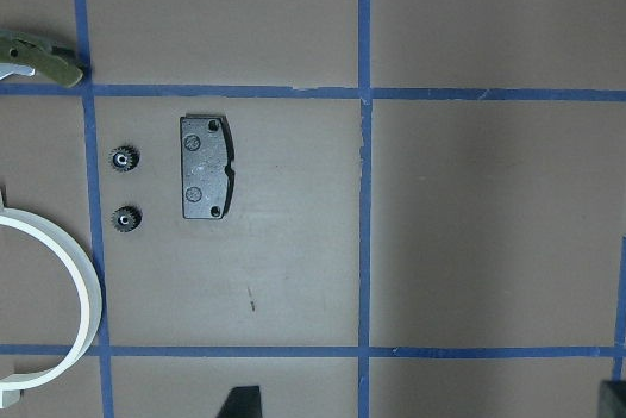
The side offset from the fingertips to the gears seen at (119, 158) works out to 24.1 cm to the left.
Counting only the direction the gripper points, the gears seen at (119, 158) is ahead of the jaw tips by 32.3 cm.
